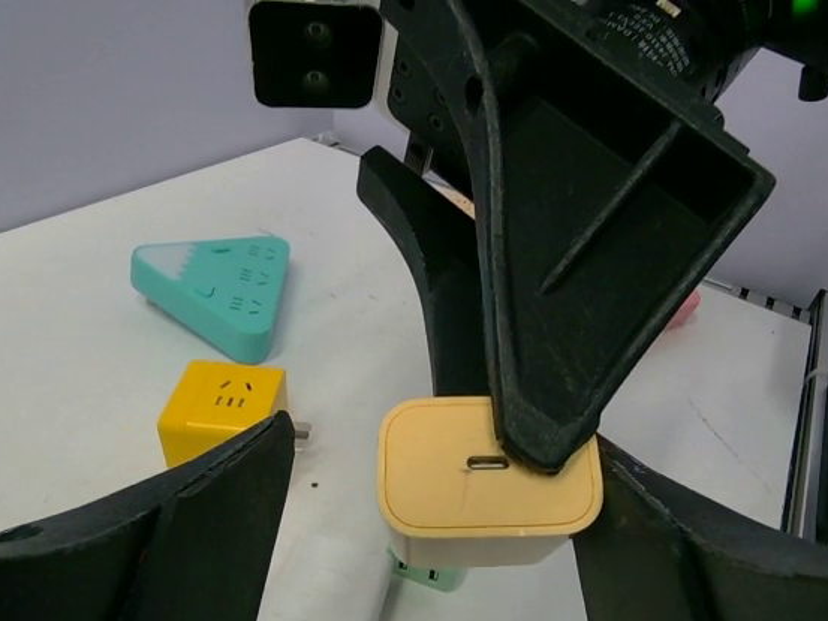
**Question:** Suppose the picture is drawn on a screen starting at its bottom row. Which shows up first, the plug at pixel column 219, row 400 or the socket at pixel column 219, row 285?
A: the plug B: the socket
**Answer:** A

**Question:** From the camera's own point of view, is the plug toward its left or right?
A: right B: left
**Answer:** B

**Question:** Starting at the middle of the photo, does the path to the socket head away from or towards the right border?
A: towards B: away from
**Answer:** B

